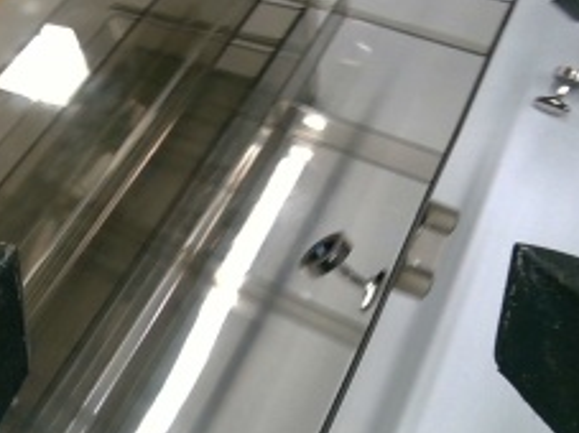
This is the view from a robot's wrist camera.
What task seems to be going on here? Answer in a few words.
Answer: Possibly picking up small metal pieces
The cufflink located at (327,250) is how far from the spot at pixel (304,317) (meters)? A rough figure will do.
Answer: 0.08 metres
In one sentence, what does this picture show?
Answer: A tilted close-up shows a small shiny metal piece with a dark round face by the edge of a clear panel, with a similar metal piece on the white surface to the right and dark gripper fingers at the sides.
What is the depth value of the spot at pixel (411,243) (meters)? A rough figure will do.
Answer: 0.18 metres
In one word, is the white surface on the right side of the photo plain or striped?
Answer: Plain
